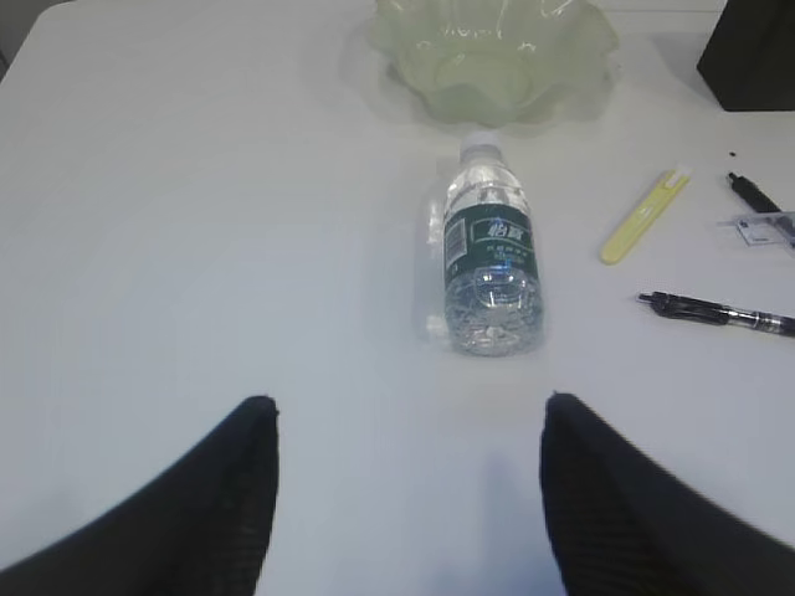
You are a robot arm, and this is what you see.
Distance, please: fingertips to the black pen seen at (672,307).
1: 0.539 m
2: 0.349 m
2
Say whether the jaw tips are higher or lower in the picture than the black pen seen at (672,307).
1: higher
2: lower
2
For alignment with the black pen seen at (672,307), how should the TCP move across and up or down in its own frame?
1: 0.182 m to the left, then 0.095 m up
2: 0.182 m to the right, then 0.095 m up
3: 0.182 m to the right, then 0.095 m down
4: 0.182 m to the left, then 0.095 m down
3
